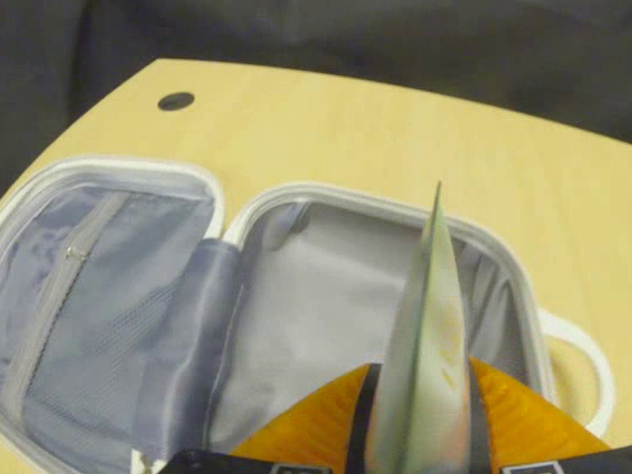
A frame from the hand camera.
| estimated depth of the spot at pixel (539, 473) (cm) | 5.4 |
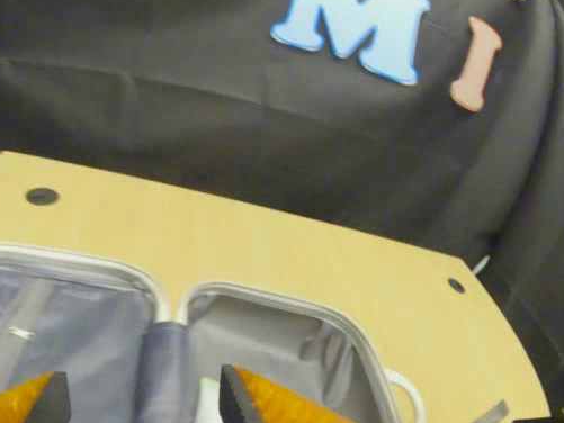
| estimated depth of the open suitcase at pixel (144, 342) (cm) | 30.5 |
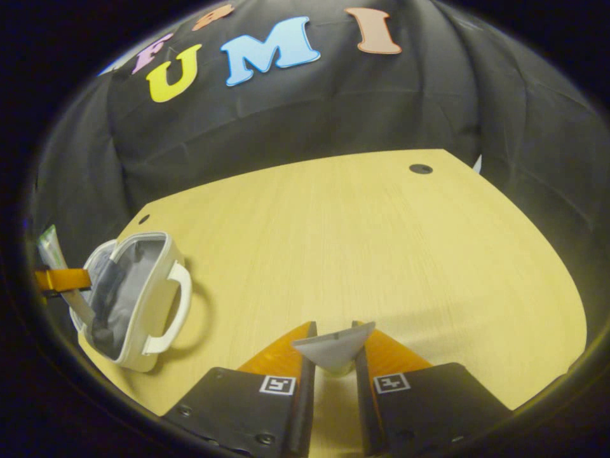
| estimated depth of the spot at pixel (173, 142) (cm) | 62.1 |
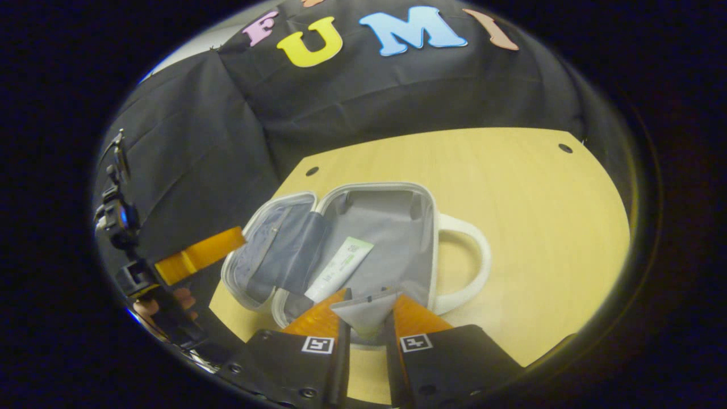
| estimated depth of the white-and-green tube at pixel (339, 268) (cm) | 27.7 |
